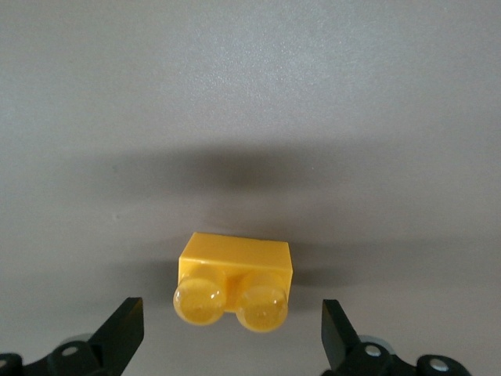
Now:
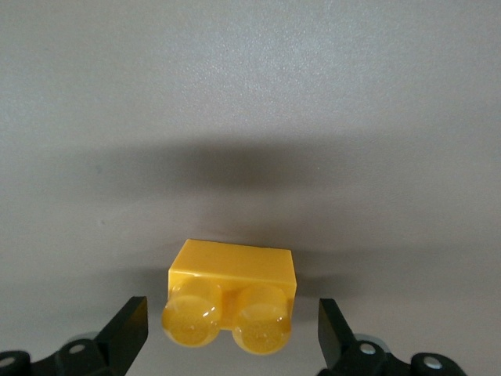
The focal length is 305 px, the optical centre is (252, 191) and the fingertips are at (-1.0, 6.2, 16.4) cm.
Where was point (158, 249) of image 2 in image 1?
[168, 241]
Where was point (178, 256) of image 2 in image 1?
[187, 247]
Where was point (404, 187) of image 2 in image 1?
[392, 186]
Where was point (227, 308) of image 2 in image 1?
[230, 291]
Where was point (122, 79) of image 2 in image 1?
[137, 88]
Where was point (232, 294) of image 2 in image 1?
[235, 280]
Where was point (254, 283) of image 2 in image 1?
[254, 269]
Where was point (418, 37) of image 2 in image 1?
[401, 52]
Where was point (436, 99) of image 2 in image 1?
[418, 107]
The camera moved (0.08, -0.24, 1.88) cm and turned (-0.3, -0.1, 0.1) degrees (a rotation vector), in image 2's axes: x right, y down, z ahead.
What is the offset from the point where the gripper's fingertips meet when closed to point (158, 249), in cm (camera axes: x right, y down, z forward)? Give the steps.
Match in image 1: (168, 241)
Lens distortion: small, but there's too little parallax to triangulate reliably
Estimated depth ≈ 17.9 cm
Right of the camera = (x − centre x) × depth ÷ focal length = (158 − 252) × 17.9 ÷ 305 = -5.5 cm
Down from the camera = (y − centre y) × depth ÷ focal length = (249 − 191) × 17.9 ÷ 305 = 3.4 cm
From the fingertips = (right, down, depth) − fingertips = (-5.5, 3.4, 17.9) − (-1.0, 6.2, 16.4) = (-4.5, -2.8, 1.5) cm
Would closing now pinch that exact spot? no
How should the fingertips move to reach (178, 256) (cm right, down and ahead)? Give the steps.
Match in image 1: (187, 247)
Lens distortion: small, but there's too little parallax to triangulate reliably
Estimated depth ≈ 15.8 cm
Right of the camera = (x − centre x) × depth ÷ focal length = (178 − 252) × 15.8 ÷ 305 = -3.8 cm
Down from the camera = (y − centre y) × depth ÷ focal length = (256 − 191) × 15.8 ÷ 305 = 3.4 cm
From the fingertips = (right, down, depth) − fingertips = (-3.8, 3.4, 15.8) − (-1.0, 6.2, 16.4) = (-2.8, -2.8, -0.6) cm
Would closing now pinch that exact spot? no
